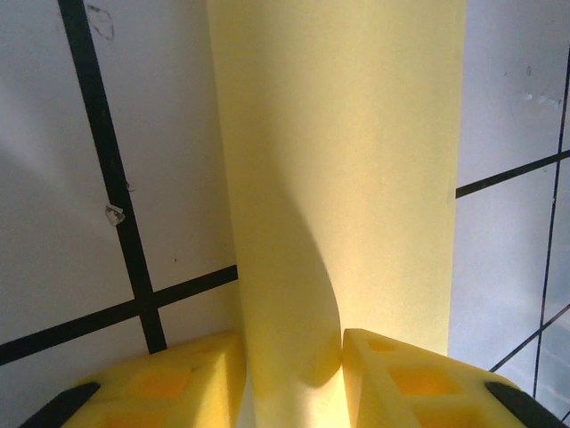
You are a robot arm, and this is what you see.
### Which one's further back, pixel (463, 369) or the paper @ (338, 160)?
[A] pixel (463, 369)
[B] the paper @ (338, 160)
B

### Say the depth of pixel (264, 230).
[A] 118 millimetres
[B] 84 millimetres
B

### Which is farther away in this picture, pixel (62, 322) or pixel (489, 273)?
[A] pixel (62, 322)
[B] pixel (489, 273)
B

### Tell me how far into the scene pixel (217, 16) sits, measured from the camera.
[A] 73 millimetres
[B] 48 millimetres
A

### what is distance between the paper @ (338, 160) and pixel (264, 230)
[A] 26 millimetres
[B] 6 millimetres
[C] 12 millimetres
A

### Judging from the image, how far is pixel (463, 369) from pixel (279, 130)?
[A] 62 millimetres
[B] 101 millimetres
A

### distance from camera to pixel (61, 290)?
[A] 68 millimetres
[B] 138 millimetres
[C] 575 millimetres
[D] 282 millimetres
A

